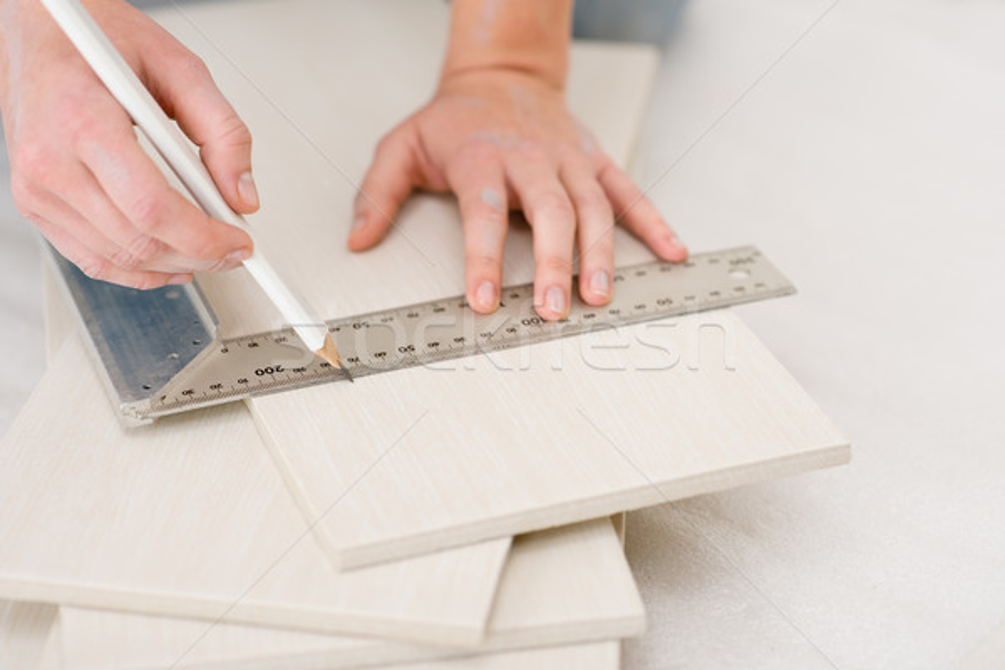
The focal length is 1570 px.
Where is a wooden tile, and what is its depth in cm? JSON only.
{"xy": [548, 438], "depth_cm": 55.2}
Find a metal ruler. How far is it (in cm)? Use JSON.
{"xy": [381, 332], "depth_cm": 60.5}
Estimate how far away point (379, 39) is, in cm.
85.2
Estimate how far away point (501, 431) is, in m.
0.556
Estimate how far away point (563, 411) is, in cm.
56.5
